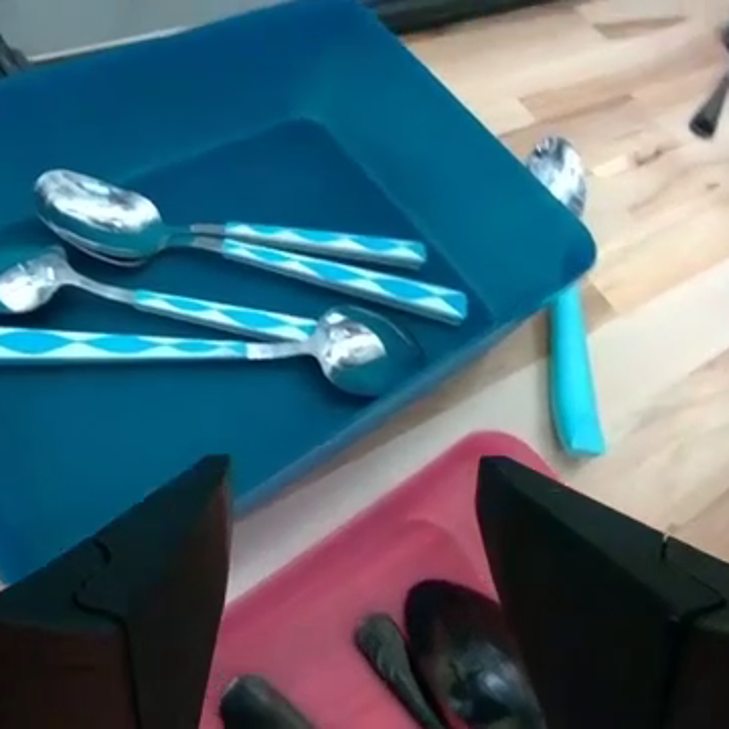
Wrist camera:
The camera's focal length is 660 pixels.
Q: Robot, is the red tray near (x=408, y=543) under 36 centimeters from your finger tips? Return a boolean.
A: True
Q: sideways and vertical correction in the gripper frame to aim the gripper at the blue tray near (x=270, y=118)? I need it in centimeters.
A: 2.5 centimeters to the left, 6.3 centimeters up.
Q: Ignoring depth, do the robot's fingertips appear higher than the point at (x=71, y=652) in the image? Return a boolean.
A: True.
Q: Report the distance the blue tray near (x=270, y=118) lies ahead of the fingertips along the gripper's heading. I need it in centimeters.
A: 28.4 centimeters.
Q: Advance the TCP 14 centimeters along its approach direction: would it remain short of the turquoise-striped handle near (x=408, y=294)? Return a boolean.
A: True
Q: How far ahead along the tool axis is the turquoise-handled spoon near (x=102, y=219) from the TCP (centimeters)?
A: 19.1 centimeters.
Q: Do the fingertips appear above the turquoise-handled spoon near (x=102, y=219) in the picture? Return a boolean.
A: False.
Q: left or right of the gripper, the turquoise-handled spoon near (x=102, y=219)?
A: Left.
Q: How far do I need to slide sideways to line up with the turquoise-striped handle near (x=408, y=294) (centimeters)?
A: 4.2 centimeters to the right.
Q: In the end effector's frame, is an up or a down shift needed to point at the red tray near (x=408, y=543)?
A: Down.
